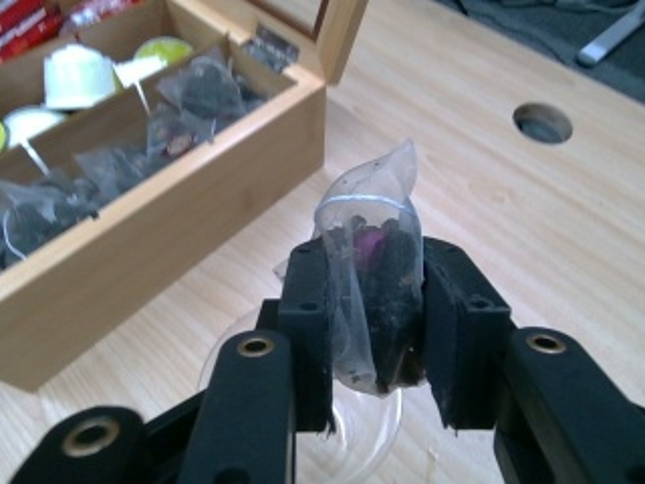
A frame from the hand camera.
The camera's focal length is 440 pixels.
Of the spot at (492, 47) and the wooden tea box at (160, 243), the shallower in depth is the wooden tea box at (160, 243).
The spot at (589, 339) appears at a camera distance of 261 mm.
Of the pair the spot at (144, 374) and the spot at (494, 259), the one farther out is the spot at (494, 259).
